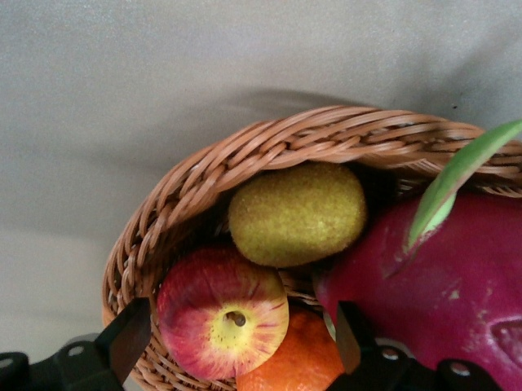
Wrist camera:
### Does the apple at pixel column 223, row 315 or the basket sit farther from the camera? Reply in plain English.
the apple

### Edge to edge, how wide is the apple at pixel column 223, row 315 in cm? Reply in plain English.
Somewhere near 6.4 cm.

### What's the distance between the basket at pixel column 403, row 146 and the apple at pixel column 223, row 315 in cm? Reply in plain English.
About 11.2 cm apart.

